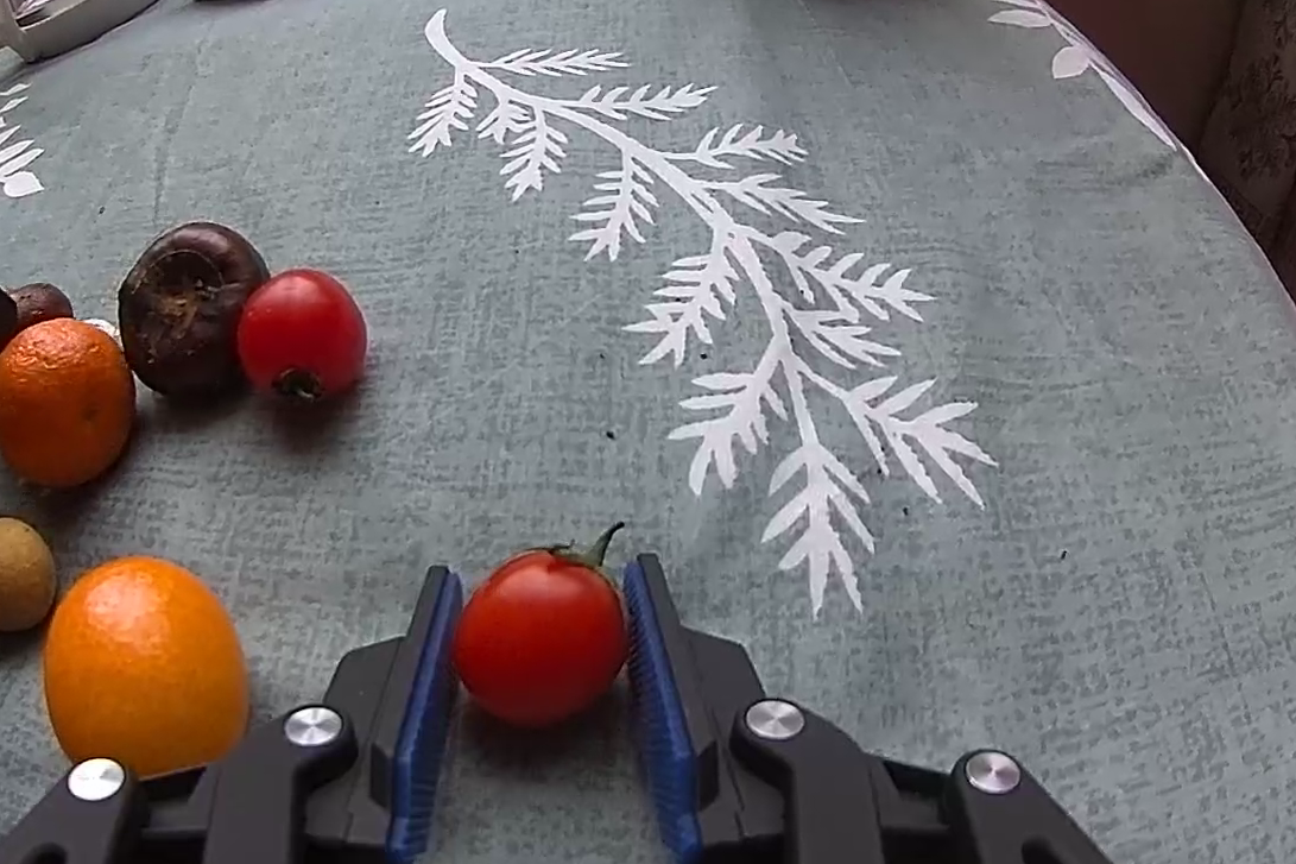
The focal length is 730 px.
The distance between the lens and the tomato is 3.9 inches.
The tomato has a width of 1.0 inches.
